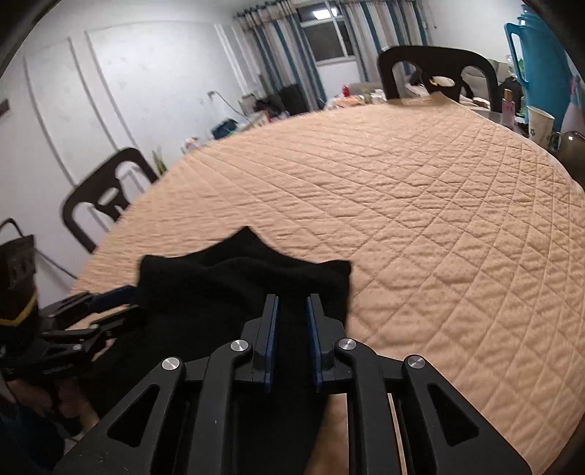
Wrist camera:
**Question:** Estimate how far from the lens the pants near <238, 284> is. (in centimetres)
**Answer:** 15.3

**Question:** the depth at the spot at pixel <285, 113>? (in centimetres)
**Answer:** 317.8

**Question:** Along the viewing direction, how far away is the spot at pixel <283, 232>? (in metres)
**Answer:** 0.223

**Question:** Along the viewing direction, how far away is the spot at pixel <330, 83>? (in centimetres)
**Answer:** 314.7

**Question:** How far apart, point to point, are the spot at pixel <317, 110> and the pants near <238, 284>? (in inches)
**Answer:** 162.9

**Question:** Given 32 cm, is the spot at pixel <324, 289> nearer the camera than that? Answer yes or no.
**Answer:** yes

